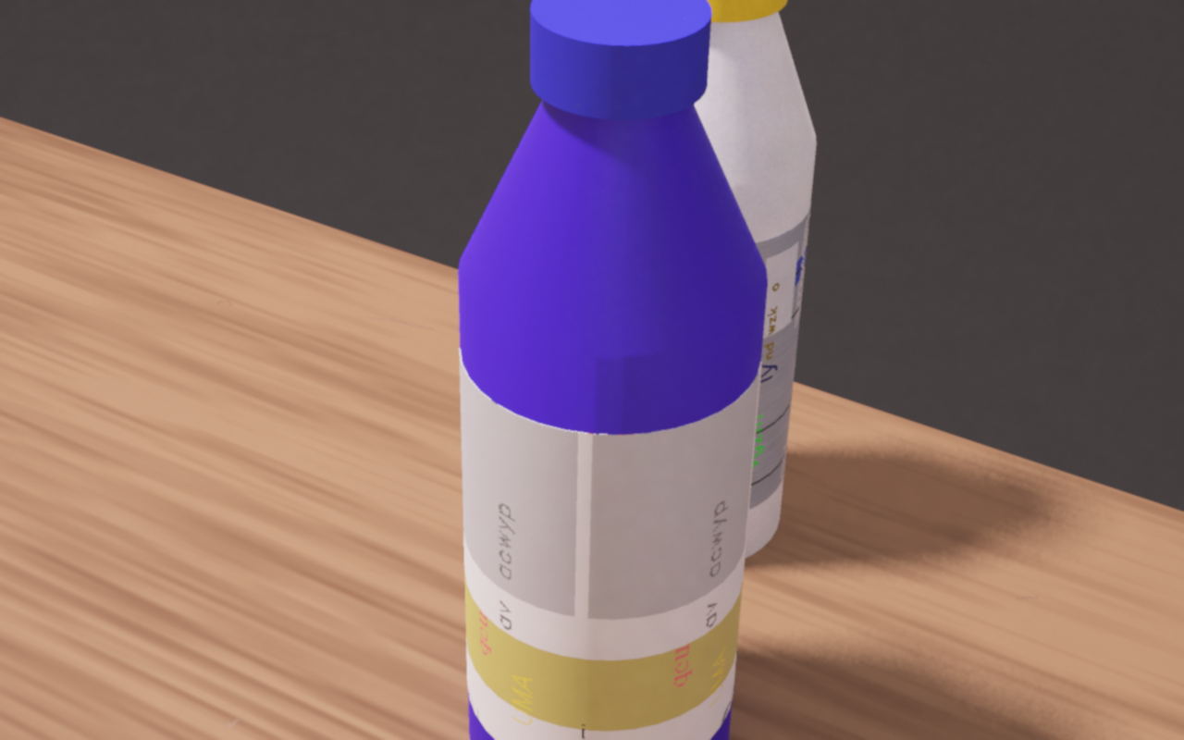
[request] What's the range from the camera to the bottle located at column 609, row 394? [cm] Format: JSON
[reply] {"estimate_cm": 31.1}
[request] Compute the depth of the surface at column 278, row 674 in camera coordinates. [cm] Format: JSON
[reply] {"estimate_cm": 40.6}
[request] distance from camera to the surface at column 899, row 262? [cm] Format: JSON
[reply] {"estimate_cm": 215.7}
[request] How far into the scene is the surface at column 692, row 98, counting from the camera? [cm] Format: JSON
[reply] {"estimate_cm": 30.1}
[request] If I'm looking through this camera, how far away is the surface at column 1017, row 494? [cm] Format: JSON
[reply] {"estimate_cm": 46.7}
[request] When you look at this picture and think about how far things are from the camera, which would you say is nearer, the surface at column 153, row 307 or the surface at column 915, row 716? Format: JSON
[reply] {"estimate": "surface at column 915, row 716"}
